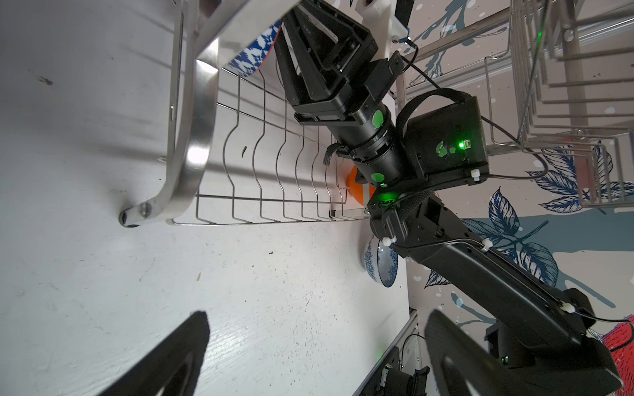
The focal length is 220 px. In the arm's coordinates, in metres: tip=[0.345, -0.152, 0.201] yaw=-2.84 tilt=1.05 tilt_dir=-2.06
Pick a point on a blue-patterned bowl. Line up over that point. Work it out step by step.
Blue-patterned bowl: at (375, 263)
Spot straight below the gripper: (157, 277)
Gap right in the picture ≈ 0.365 m
Gap up in the picture ≈ -0.012 m (measured parallel to the ground, though from here the point appears above the landing spot)
Picture right, in the arm's axes = (cos(yaw), sin(yaw)) = (cos(-2.84), sin(-2.84)) = (-0.955, -0.297)
Picture up, in the arm's axes = (-sin(yaw), cos(yaw)) = (0.297, -0.955)
Move = gap right × picture right + gap up × picture up = 0.365 × (-0.955, -0.297) + (-0.012) × (0.297, -0.955) = (-0.352, -0.097) m
Goal = tip + move = (0.345, -0.152) + (-0.352, -0.097) = (-0.007, -0.249) m
Length of the move = √((-0.352)² + (-0.097)²) = 0.365 m
Already lined up (within 0.02 m)? 0.365 ≥ 0.02, so no
